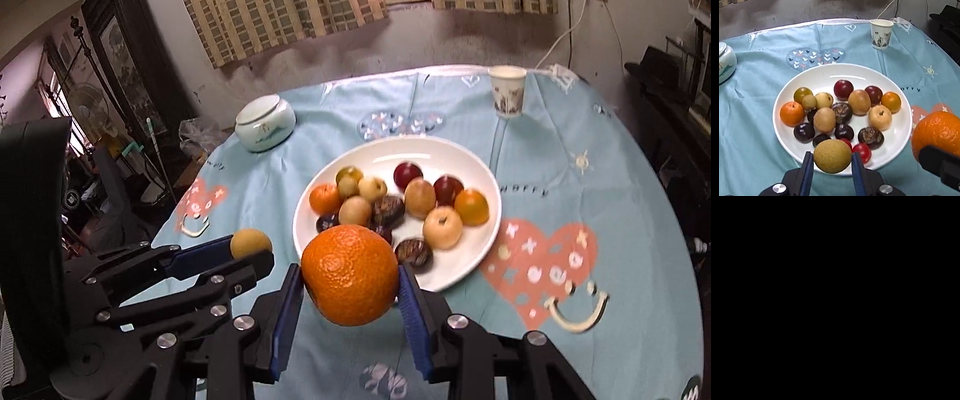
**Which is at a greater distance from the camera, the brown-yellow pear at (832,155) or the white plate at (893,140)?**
white plate

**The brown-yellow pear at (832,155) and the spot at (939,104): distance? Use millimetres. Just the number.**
344

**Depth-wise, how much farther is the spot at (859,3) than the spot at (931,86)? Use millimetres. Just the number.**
637

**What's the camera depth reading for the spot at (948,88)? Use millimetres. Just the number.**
389

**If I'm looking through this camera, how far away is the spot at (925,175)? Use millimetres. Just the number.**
250

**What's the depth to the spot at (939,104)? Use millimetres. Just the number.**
356

